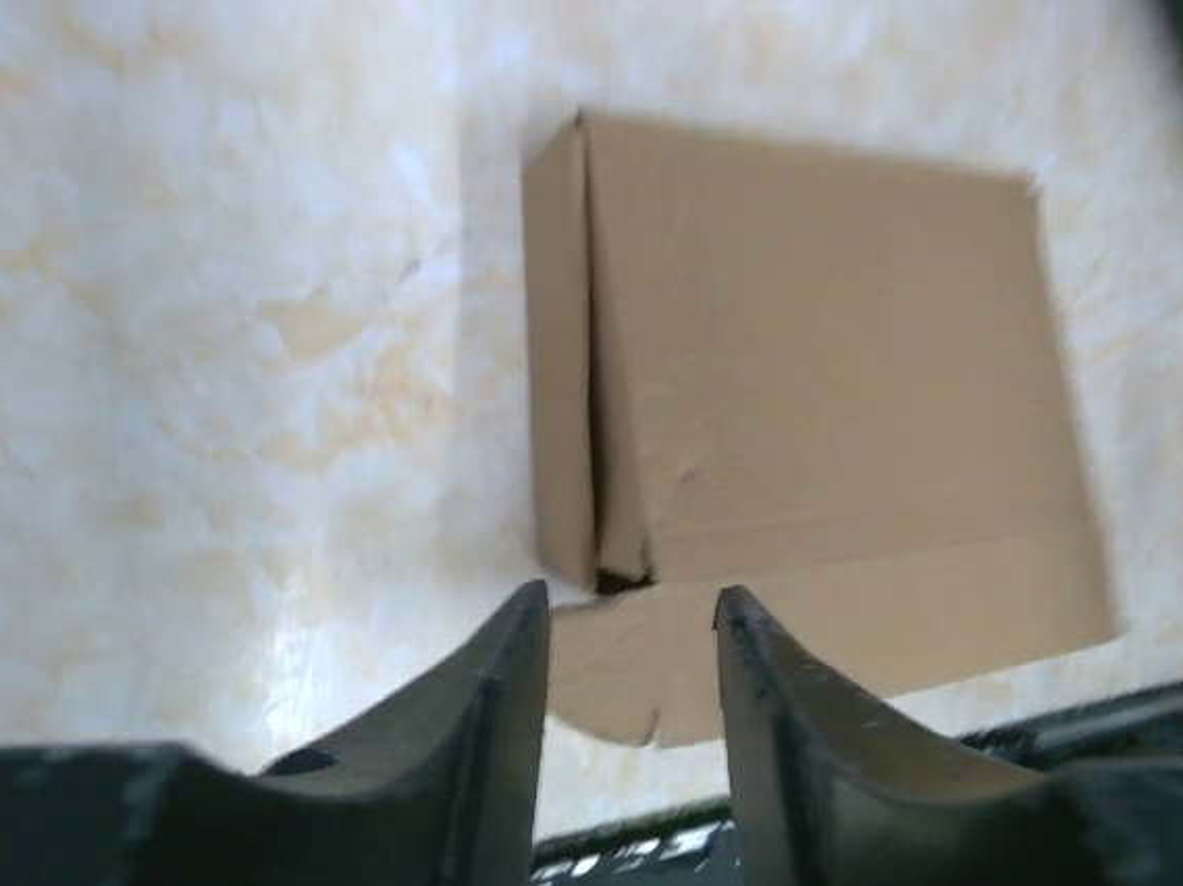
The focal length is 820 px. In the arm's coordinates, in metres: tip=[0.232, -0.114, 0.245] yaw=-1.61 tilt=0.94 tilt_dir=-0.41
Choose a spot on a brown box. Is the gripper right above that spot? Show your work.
Brown box: at (801, 394)
Going straight down, the gripper lands at: (421, 540)
Offset right in the picture ≈ 0.137 m
Offset up in the picture ≈ 0.059 m
Picture right, in the arm's axes = (cos(yaw), sin(yaw)) = (cos(-1.61), sin(-1.61)) = (-0.039, -0.999)
Picture up, in the arm's axes = (-sin(yaw), cos(yaw)) = (0.999, -0.039)
Move = offset right × picture right + offset up × picture up = 0.137 × (-0.039, -0.999) + 0.059 × (0.999, -0.039) = (0.054, -0.139) m
Goal = tip + move = (0.232, -0.114) + (0.054, -0.139) = (0.286, -0.253) m
Length of the move = √(0.054² + (-0.139)²) = 0.149 m
Lined up (within 0.02 m)? 0.149 ≥ 0.02, so no
